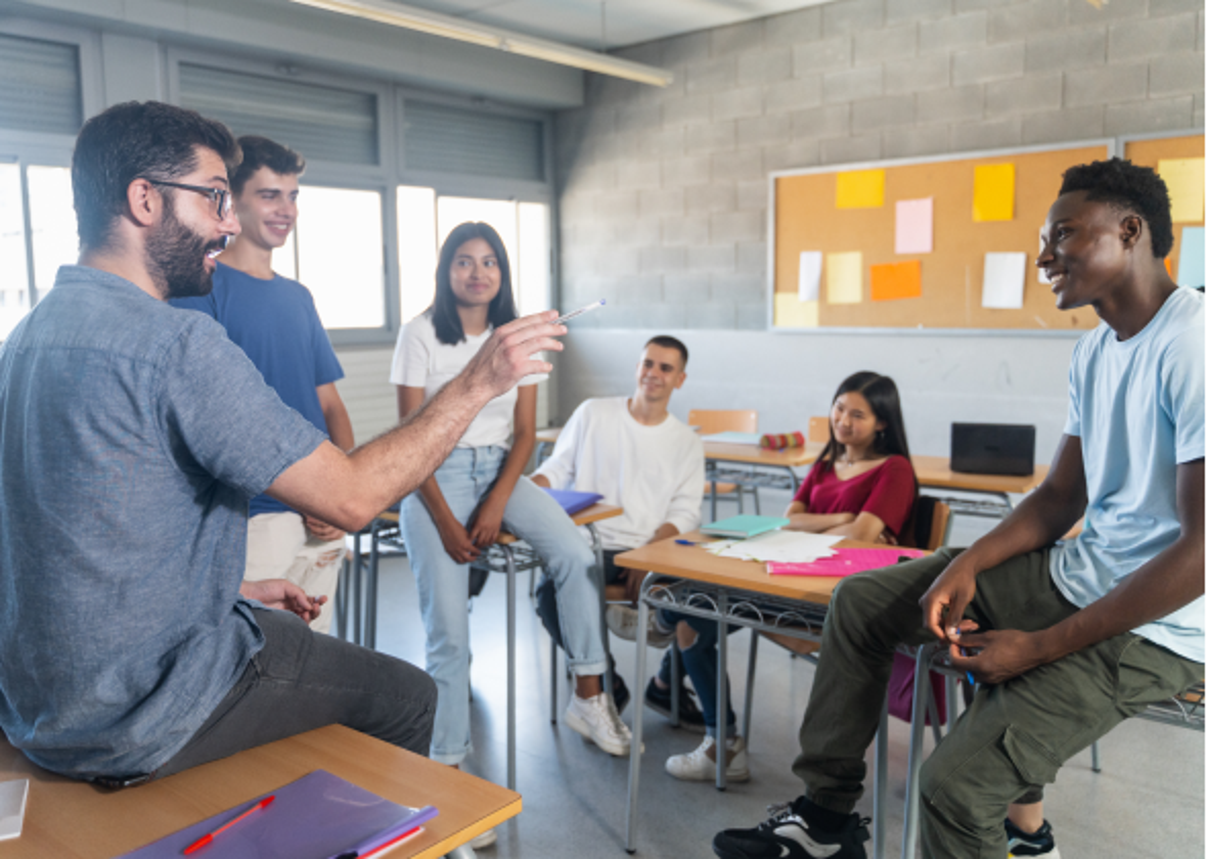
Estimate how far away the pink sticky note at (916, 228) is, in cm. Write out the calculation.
Opposite edges: (914, 199), (913, 253)
Actual size ≈ 29.1 cm
Size in pixels = sqrt((914 - 913)^2 + (253 - 199)^2) = 54 px
Focal length ≈ 950 px
Depth = focal length * actual size / size in pixels = 950 * 29.1 / 54 = 511.9 cm
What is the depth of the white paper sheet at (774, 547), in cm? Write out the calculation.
Opposite edges: (705, 545), (835, 544)
Actual size ≈ 29.1 cm
Size in pixels = sqrt((835 - 705)^2 + (545 - 544)^2) = 130 px
Depth = focal length * actual size / size in pixels = 950 * 29.1 / 130 = 212.7 cm
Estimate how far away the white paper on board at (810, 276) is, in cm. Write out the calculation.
Opposite edges: (811, 251), (809, 300)
Actual size ≈ 28.9 cm
Size in pixels = sqrt((811 - 809)^2 + (300 - 251)^2) = 49 px
Depth = focal length * actual size / size in pixels = 950 * 28.9 / 49 = 560.3 cm
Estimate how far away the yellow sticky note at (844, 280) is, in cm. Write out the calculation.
Opposite edges: (844, 252), (844, 303)
Actual size ≈ 29.2 cm
Size in pixels = 303 - 252 = 51 px
Depth = focal length * actual size / size in pixels = 950 * 29.2 / 51 = 543.9 cm
